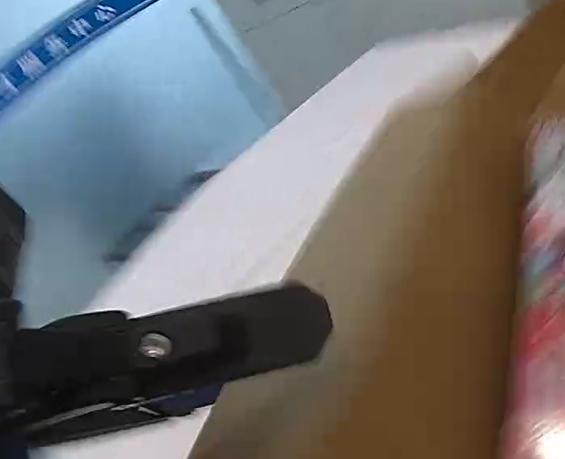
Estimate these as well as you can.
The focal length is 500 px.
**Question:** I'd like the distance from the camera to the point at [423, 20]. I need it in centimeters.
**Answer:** 104.6 cm

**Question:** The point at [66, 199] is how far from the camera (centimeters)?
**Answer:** 182.4 cm

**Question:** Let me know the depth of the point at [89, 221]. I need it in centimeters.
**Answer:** 188.5 cm

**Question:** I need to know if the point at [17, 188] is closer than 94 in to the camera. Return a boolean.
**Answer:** true

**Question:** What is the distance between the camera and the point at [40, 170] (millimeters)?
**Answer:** 1746 mm

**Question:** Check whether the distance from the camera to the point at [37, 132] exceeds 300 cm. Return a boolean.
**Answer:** false

